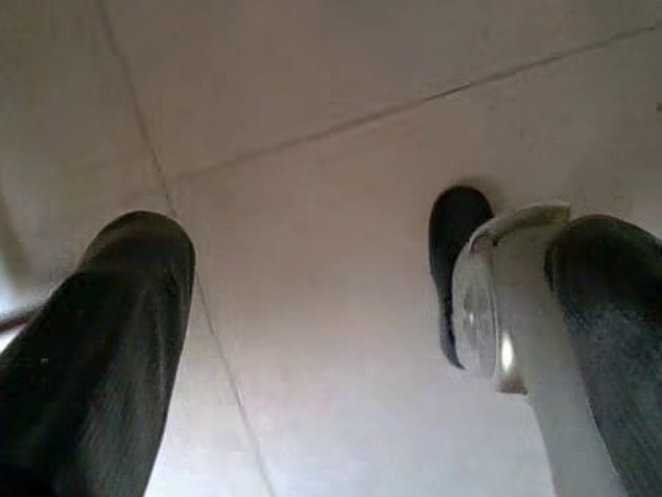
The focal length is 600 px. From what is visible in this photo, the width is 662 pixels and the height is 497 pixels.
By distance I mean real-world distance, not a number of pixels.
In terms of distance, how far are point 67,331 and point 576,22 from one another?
0.627 m

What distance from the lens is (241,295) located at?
2.185ft

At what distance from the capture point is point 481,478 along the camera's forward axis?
0.680m

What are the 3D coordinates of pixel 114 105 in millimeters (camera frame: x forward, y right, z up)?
(635, -236, 156)

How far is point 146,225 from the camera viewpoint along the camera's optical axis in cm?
9.3

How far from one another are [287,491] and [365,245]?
313 millimetres

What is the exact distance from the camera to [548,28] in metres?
0.580

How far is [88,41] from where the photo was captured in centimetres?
62.4

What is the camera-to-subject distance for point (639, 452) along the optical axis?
0.247ft

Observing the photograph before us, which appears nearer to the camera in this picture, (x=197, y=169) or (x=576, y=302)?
(x=576, y=302)

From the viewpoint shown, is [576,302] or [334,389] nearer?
[576,302]

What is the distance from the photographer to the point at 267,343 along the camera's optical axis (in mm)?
675

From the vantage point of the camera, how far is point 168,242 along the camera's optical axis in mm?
91

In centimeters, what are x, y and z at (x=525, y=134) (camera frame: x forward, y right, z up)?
(60.3, 20.2, 11.8)

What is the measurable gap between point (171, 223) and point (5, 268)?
68.0 cm

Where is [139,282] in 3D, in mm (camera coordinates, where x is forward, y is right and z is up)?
(76, -25, -4)

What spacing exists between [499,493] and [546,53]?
487 millimetres

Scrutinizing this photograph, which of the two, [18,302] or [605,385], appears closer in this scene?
[605,385]

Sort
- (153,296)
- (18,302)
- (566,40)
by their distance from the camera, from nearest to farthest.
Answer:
(153,296), (566,40), (18,302)

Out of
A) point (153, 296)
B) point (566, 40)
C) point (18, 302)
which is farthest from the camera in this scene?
point (18, 302)

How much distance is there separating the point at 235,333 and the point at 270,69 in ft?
0.968

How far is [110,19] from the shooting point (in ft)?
2.023

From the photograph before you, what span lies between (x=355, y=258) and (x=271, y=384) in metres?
0.177
